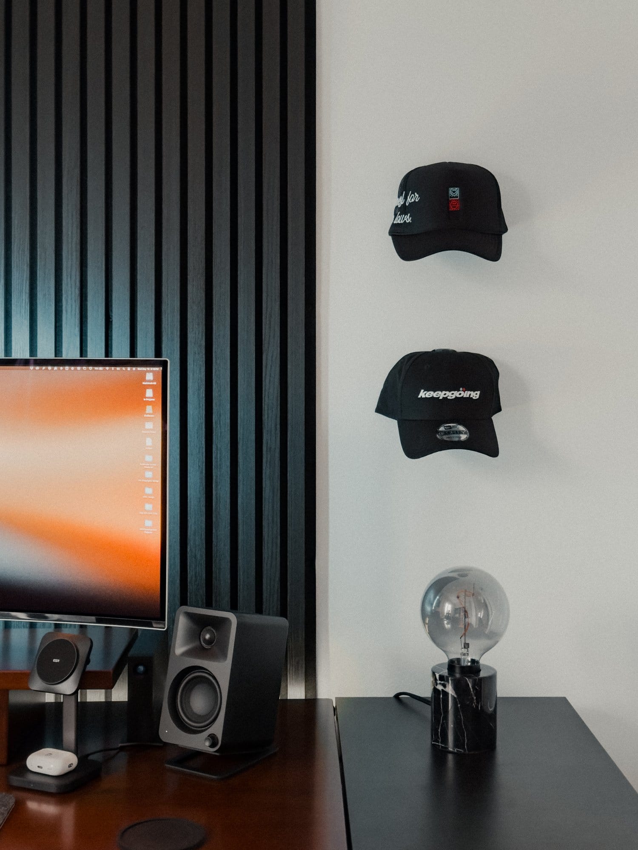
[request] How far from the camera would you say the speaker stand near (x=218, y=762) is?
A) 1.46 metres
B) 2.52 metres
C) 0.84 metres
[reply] A
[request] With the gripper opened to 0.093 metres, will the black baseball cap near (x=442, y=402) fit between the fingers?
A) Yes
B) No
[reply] B
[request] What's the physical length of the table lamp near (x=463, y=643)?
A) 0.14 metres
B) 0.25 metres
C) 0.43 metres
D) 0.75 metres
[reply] B
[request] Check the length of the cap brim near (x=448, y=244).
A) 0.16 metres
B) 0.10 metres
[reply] A
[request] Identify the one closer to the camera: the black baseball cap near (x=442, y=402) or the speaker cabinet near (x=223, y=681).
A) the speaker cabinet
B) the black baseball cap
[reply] A
